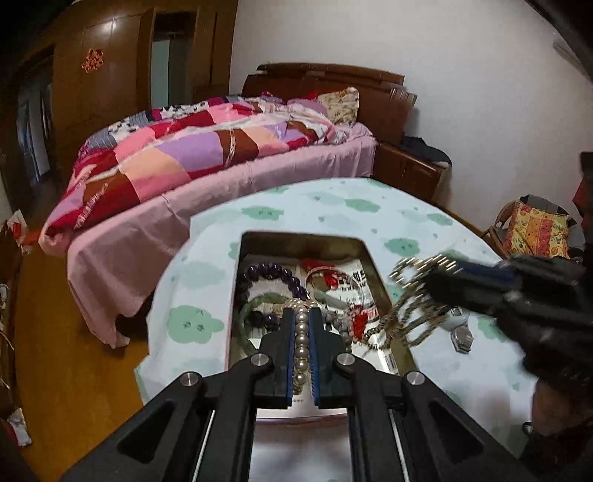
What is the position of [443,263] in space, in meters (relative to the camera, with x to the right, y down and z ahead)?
(0.077, 0.004, 0.104)

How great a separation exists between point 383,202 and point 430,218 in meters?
0.108

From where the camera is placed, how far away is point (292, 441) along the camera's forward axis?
133mm

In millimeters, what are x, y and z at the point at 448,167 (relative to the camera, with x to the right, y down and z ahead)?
(1093, -644, 1320)

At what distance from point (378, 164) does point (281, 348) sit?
1723 mm

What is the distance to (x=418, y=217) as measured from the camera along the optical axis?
1.332 ft

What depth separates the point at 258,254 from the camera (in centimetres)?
27.5

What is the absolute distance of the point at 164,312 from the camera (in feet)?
0.719

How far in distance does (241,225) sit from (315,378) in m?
0.278

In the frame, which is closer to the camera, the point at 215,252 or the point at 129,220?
the point at 215,252

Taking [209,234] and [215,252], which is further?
[209,234]

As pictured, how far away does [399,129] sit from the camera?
55.62 inches

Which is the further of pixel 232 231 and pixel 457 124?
pixel 457 124

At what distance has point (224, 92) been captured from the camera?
2627 mm

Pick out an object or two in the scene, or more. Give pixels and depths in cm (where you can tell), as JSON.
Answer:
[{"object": "green bangle", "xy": [247, 319]}, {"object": "red ornament", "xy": [315, 264], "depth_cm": 28.0}, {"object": "dark purple bead bracelet", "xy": [271, 274]}, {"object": "patchwork quilt", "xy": [193, 152], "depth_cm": 70.9}, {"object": "open rectangular pink-sided metal tin", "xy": [363, 252], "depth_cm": 26.8}, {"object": "wooden headboard", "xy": [334, 78], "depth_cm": 156.7}]

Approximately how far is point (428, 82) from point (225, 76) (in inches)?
109.26

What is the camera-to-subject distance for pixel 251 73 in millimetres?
2278

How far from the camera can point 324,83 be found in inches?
63.31
